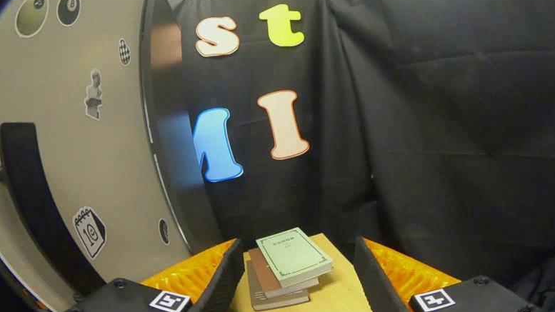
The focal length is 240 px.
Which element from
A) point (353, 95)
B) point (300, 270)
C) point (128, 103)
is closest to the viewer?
point (128, 103)

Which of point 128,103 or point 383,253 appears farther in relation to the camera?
point 128,103

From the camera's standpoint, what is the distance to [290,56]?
951mm

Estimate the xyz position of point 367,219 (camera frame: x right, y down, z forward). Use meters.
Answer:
(0.409, 0.337, 0.959)

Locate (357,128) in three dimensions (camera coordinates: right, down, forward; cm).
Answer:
(34.4, -13.6, 93.6)

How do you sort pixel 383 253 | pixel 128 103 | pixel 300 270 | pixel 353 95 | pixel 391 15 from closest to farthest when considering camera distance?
1. pixel 383 253
2. pixel 128 103
3. pixel 300 270
4. pixel 391 15
5. pixel 353 95

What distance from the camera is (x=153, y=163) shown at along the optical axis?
0.347 m

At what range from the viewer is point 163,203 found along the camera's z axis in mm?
358

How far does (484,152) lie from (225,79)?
1008mm

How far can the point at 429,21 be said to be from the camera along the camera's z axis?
540 mm

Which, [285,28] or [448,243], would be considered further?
[285,28]

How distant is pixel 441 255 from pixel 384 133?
0.637m

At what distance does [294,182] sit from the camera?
0.989 meters

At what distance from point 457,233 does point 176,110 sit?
102.3cm

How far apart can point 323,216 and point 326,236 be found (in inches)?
4.67

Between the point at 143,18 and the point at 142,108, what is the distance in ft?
0.656

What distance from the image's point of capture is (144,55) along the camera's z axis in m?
0.316

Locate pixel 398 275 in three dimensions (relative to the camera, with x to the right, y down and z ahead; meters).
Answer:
(0.059, 0.069, 0.088)

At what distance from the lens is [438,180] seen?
0.671 m

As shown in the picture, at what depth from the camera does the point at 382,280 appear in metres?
0.087

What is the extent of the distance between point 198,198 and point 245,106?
0.493m

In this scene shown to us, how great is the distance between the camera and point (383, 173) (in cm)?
87.3

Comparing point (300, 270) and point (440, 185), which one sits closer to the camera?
point (300, 270)
